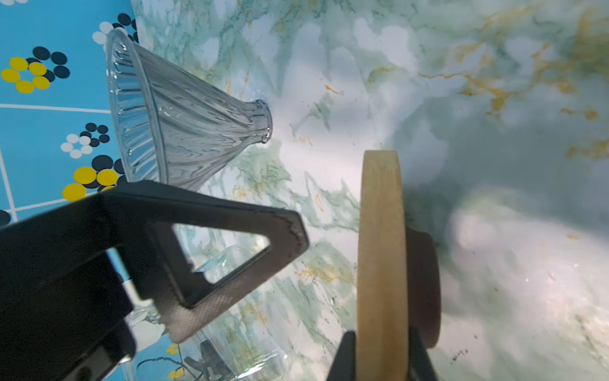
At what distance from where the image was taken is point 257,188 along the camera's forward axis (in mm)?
293

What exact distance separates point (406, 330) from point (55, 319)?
123 millimetres

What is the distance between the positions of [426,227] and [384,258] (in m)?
0.08

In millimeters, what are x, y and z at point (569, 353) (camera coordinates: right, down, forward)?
(98, 57, 101)

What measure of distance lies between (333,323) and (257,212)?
0.14 meters

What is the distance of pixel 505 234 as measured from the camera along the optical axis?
0.11m

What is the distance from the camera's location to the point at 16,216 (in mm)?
594

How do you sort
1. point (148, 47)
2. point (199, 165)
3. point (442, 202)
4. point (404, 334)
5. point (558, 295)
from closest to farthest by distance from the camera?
1. point (404, 334)
2. point (558, 295)
3. point (442, 202)
4. point (199, 165)
5. point (148, 47)

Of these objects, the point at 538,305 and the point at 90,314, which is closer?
the point at 538,305

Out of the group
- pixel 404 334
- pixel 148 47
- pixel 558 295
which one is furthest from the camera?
pixel 148 47

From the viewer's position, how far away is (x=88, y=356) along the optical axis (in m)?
0.14

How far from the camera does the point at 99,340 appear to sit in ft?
0.48

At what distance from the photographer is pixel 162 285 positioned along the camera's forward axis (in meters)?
0.15

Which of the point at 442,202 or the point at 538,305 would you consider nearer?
the point at 538,305

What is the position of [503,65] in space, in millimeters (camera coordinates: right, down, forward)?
(72, -42, 98)

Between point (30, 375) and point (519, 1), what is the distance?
0.645 feet

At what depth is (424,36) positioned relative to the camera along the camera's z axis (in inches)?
4.84

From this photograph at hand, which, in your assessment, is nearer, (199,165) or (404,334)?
(404,334)

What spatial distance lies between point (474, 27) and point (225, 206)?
114 mm

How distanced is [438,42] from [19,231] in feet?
0.51

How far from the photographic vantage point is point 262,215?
12.7 cm

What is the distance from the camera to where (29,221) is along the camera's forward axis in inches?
4.86

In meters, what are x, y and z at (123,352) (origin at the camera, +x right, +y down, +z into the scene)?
(-0.071, 0.062, 0.155)
